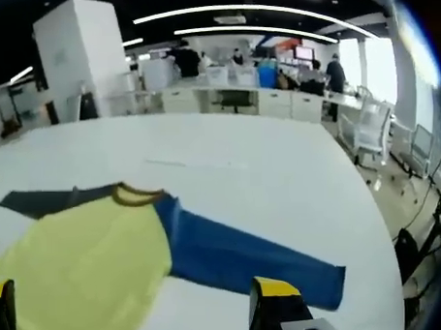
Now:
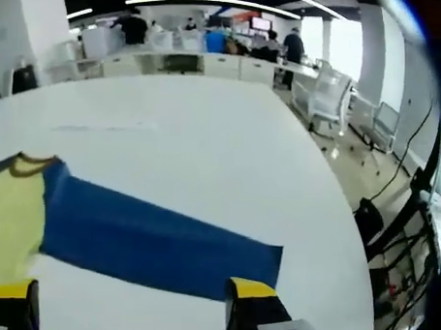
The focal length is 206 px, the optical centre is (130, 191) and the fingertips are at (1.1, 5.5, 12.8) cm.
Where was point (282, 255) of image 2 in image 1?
[345, 274]
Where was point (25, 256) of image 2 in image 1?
[158, 278]
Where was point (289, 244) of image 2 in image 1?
[349, 264]
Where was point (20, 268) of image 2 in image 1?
[152, 288]
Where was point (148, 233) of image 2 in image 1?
[255, 258]
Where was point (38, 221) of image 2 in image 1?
[162, 248]
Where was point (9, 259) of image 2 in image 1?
[138, 281]
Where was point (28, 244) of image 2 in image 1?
[158, 268]
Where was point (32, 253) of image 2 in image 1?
[164, 275]
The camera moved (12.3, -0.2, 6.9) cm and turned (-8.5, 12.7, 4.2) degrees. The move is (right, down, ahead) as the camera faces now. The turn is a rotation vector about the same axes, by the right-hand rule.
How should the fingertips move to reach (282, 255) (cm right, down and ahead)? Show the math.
Match in image 1: (345, 274)
Lens distortion: too large to triangulate
Estimated depth ~ 20.2 cm
Right of the camera ~ 19.4 cm
Down from the camera ~ 8.2 cm
Offset = (right, down, depth) - fingertips = (19.4, 8.2, 20.2) - (1.1, 5.5, 12.8) = (18.3, 2.7, 7.4) cm
Between the fingers? no
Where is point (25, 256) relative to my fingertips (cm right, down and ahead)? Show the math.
Match in image 1: (158, 278)
Lens distortion: too large to triangulate
Estimated depth ~ 24.2 cm
Right of the camera ~ -14.2 cm
Down from the camera ~ 8.8 cm
Offset = (right, down, depth) - fingertips = (-14.2, 8.8, 24.2) - (1.1, 5.5, 12.8) = (-15.3, 3.3, 11.4) cm
Between the fingers? no
